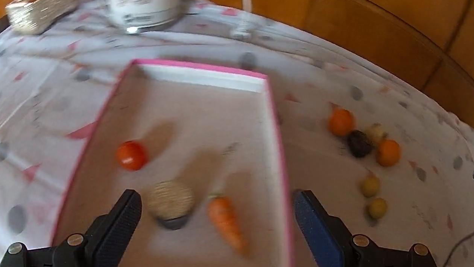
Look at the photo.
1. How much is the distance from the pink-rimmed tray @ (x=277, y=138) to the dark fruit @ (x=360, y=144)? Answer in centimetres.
14.4 cm
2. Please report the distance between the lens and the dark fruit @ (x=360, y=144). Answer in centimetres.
Its depth is about 27.9 cm.
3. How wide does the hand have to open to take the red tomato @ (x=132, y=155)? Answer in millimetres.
My estimate is 30 mm.
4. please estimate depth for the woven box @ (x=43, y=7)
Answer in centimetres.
Its depth is about 37.0 cm.
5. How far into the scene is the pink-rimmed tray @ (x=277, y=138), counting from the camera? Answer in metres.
Estimated at 0.235 m.
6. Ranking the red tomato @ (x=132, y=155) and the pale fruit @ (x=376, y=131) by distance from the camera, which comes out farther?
That's the pale fruit.
